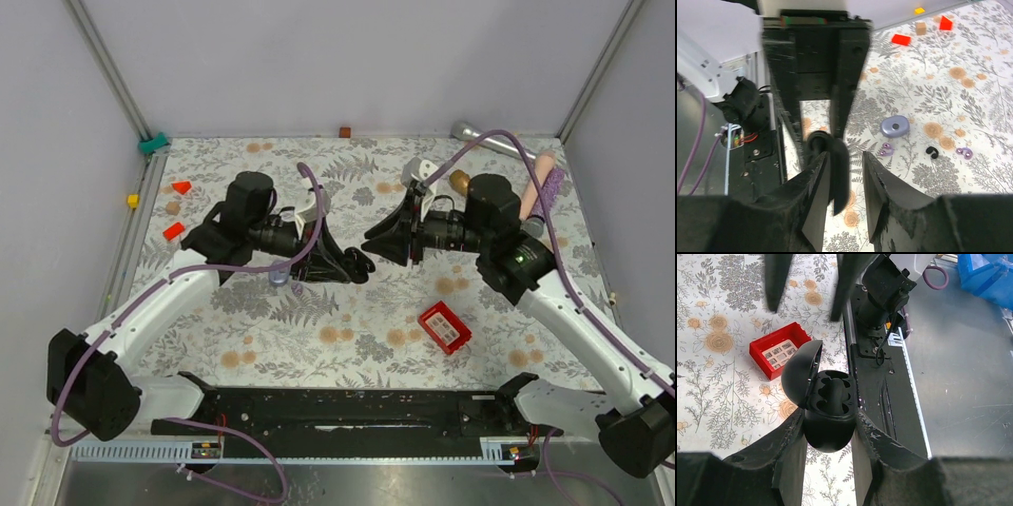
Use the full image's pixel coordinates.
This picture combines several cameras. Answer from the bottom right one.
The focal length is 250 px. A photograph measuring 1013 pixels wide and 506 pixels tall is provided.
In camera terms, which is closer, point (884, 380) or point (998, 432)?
point (884, 380)

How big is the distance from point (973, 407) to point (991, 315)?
13.68 inches

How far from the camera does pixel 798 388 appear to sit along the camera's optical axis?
0.106m

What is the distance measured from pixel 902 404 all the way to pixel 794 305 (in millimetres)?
296

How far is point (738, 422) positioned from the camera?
0.373 meters

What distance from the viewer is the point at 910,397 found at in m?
0.502

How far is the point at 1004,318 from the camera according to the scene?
0.758 meters

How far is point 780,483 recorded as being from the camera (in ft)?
0.219

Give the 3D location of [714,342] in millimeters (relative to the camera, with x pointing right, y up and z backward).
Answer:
(-224, 64, -418)

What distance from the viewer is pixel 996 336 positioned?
0.705 m

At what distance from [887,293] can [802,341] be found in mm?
173

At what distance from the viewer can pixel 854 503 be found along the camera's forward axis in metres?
0.379

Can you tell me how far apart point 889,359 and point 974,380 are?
0.221 meters

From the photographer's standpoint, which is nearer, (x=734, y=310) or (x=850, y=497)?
(x=850, y=497)

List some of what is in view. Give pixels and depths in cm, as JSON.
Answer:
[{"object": "black oval charging case", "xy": [829, 420], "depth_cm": 10.3}]

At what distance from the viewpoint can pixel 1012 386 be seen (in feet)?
2.063

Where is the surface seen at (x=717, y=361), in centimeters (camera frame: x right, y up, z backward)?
(-21.2, 3.1, -40.5)

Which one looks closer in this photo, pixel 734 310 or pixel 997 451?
pixel 734 310
